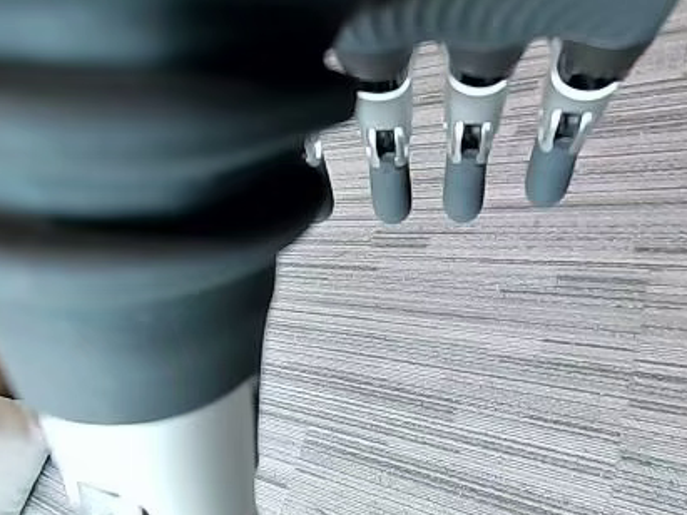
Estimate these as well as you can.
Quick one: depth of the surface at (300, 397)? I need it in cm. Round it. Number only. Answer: 83
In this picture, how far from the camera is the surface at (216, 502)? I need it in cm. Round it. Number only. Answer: 8
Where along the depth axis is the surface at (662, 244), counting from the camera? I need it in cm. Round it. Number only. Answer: 65
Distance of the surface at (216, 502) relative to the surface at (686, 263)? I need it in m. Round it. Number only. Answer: 0.70
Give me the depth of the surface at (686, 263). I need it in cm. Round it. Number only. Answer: 62
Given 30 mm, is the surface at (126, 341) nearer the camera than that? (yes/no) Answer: No
